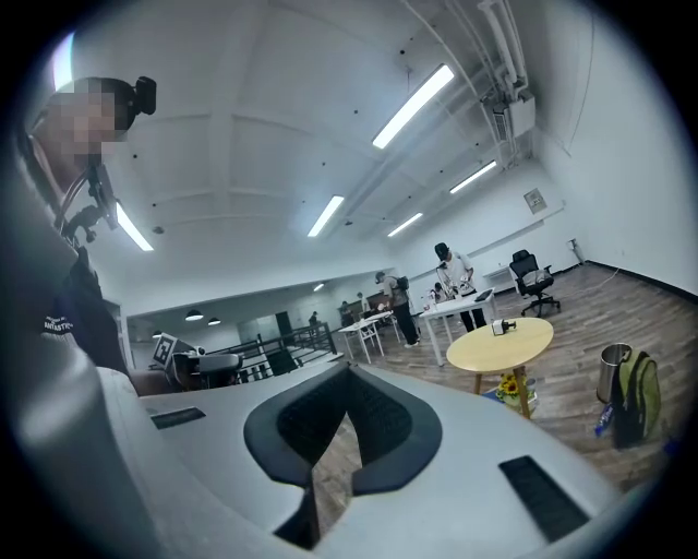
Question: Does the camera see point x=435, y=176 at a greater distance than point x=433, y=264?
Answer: No.

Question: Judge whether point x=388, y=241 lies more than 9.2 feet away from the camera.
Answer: Yes.

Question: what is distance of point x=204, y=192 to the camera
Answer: 7.9 feet.

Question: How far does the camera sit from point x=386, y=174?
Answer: 10.1 feet.

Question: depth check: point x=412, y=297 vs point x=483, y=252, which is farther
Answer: Point x=412, y=297.

